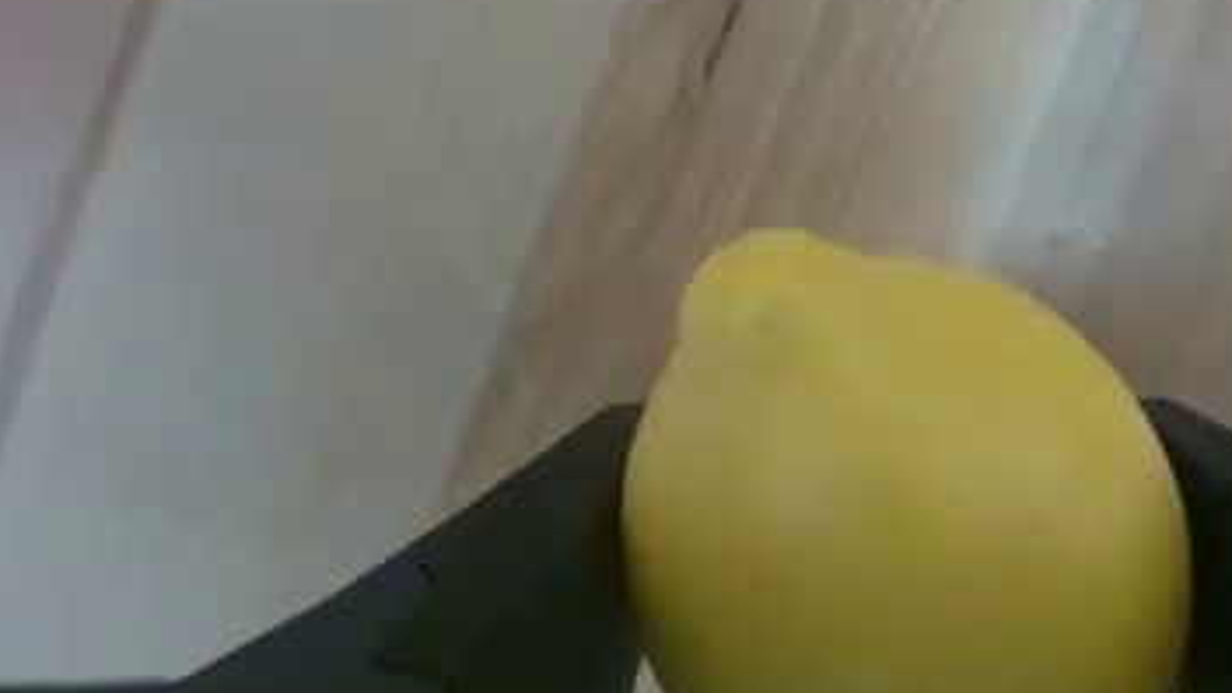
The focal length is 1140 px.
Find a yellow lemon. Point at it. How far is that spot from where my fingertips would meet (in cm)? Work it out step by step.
Where the fingertips would meet: at (891, 444), depth: about 10.9 cm
Yellow lemon: at (904, 526), depth: about 7.5 cm
Ahead = object depth - fingertip depth = 7.5 - 10.9 = -3.4 cm
Right of the fingertips: about -0.2 cm
Down from the fingertips: about 0.0 cm
Distance = sqrt(ahead^2 + right^2 + down^2) = sqrt((-3.4)^2 + (-0.2)^2 + 0.0^2) = 3.4 cm
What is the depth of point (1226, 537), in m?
0.084
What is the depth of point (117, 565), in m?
0.115
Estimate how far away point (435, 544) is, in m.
0.076
